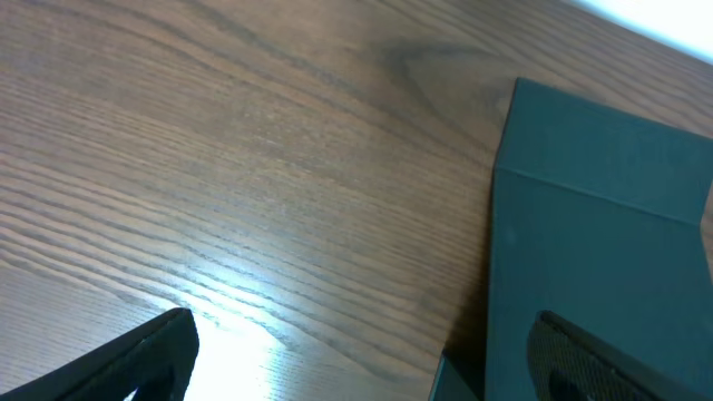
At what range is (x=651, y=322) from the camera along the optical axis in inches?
10.85

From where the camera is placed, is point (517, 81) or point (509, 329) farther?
point (517, 81)

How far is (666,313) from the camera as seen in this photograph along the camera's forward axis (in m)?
0.282

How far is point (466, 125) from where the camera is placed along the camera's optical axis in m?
0.303

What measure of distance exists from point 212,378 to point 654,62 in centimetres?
46.5

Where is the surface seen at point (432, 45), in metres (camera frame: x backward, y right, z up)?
(-0.298, 0.061, 0.130)

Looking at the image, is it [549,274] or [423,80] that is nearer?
[549,274]

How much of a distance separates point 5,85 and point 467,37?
36.0cm

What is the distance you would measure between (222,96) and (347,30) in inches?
4.44

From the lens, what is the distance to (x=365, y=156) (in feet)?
0.970

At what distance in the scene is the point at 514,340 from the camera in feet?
0.789

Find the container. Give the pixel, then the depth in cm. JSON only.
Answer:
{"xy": [602, 212], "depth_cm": 30.9}

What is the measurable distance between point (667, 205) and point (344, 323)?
1.006 ft

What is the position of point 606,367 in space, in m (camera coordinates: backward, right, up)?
(-0.066, 0.045, -0.030)

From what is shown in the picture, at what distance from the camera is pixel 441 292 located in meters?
0.305

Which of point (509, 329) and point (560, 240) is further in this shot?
point (560, 240)

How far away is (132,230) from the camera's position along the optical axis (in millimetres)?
280

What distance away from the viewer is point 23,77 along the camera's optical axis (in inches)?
10.60
